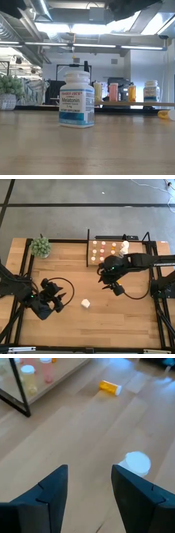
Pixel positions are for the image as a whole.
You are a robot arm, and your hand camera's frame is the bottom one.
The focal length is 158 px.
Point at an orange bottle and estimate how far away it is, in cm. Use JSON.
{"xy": [110, 387], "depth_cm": 45.9}
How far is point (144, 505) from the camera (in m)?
0.062
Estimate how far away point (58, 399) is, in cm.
44.2
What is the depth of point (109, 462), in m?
0.343
